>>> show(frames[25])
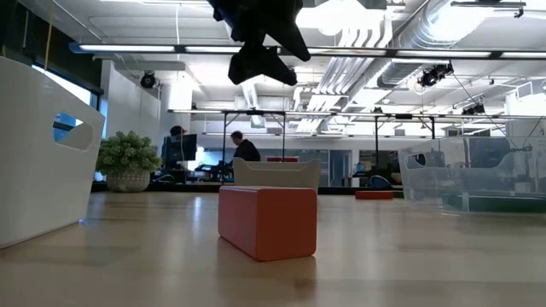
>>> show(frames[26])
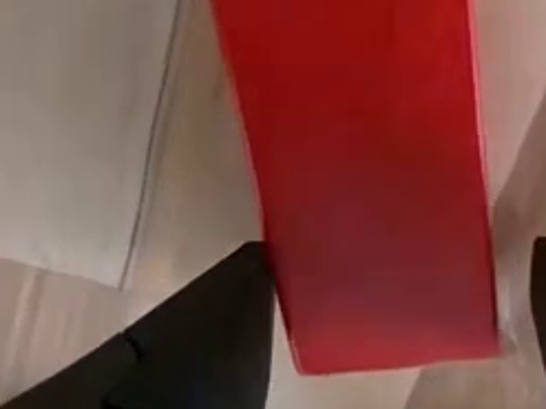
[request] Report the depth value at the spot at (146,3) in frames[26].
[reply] About 108 millimetres
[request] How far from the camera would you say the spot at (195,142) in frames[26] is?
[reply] About 117 millimetres
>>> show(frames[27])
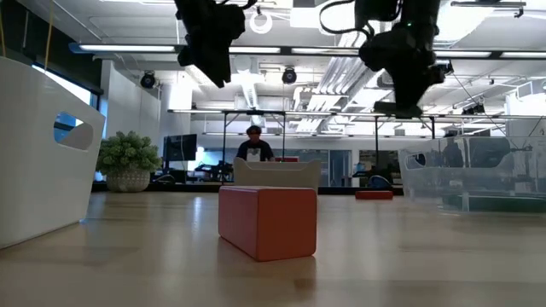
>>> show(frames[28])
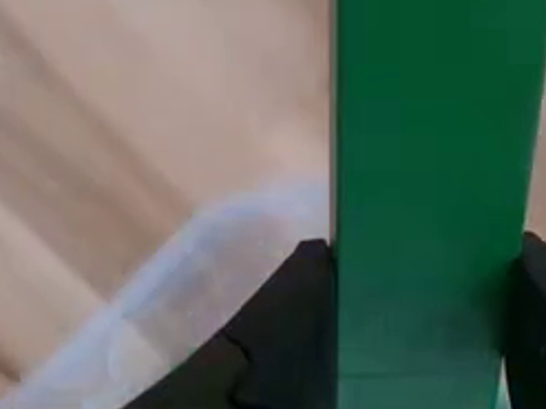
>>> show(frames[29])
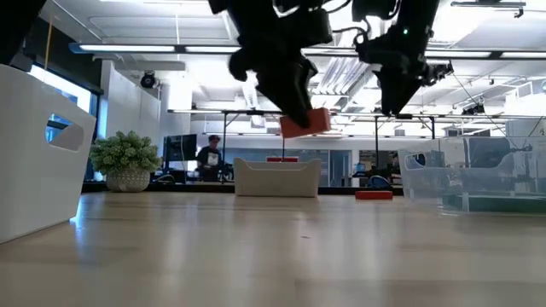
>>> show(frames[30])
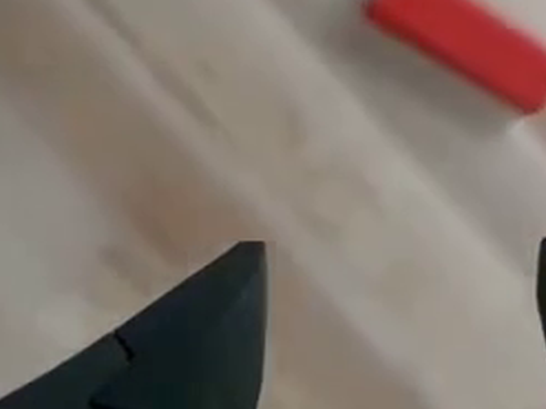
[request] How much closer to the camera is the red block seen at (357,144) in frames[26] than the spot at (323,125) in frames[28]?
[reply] 165 millimetres
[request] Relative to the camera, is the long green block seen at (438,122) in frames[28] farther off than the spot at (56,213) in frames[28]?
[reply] No
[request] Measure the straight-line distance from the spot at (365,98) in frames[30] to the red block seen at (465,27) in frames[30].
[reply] About 47 millimetres
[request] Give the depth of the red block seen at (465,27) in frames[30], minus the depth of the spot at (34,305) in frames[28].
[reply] -42 millimetres
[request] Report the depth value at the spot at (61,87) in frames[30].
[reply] About 263 millimetres
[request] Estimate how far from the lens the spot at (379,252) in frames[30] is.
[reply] About 282 millimetres
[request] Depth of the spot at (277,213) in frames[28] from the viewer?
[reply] About 268 millimetres
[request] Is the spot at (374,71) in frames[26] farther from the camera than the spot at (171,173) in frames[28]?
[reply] No
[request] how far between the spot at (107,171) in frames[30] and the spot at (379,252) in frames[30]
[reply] About 107 millimetres
